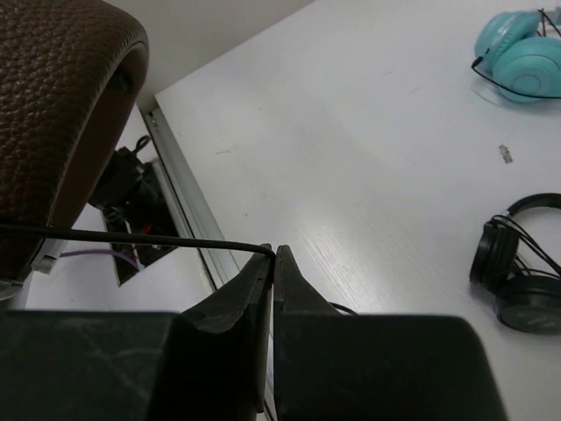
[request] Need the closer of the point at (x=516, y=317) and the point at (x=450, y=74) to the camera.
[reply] The point at (x=516, y=317)
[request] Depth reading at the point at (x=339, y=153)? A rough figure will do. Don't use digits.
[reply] Fifty-two centimetres
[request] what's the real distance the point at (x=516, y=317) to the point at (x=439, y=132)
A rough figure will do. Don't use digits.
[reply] Twenty-seven centimetres
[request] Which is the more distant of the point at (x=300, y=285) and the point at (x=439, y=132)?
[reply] The point at (x=439, y=132)
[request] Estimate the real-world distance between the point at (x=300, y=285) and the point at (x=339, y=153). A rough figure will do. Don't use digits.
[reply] Forty-five centimetres
